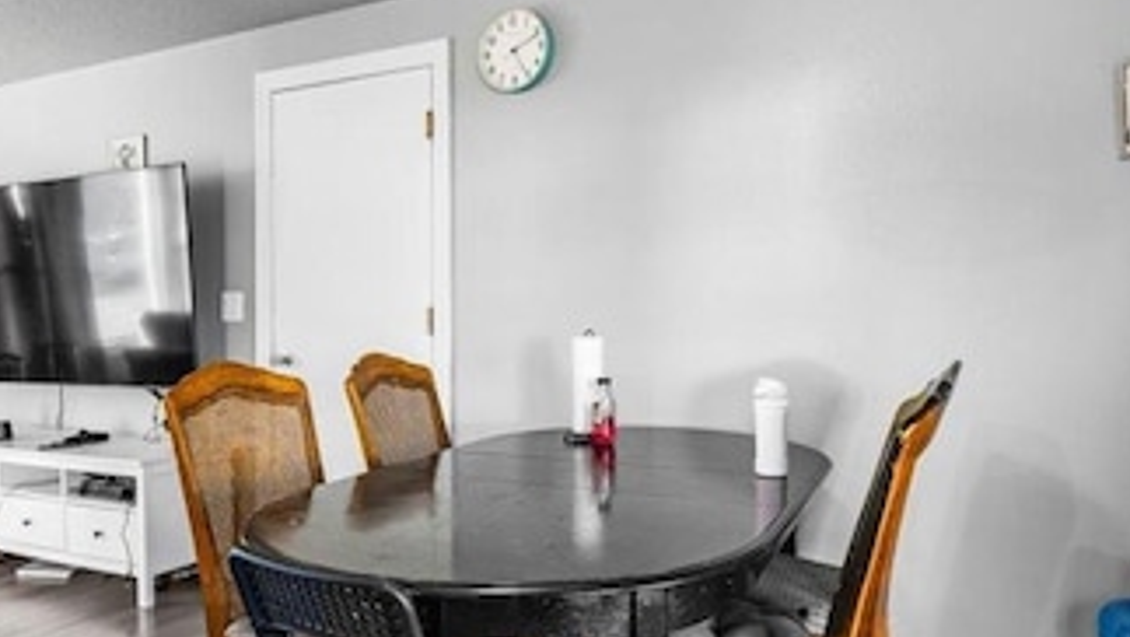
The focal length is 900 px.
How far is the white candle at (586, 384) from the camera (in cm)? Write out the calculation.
Endpoints: (584, 329), (584, 439)
Actual size ≈ 29.3 cm
Size in the image = 439 - 329 = 110 px
Depth = focal length * actual size / size in the image = 900 * 29.3 / 110 = 239.7 cm
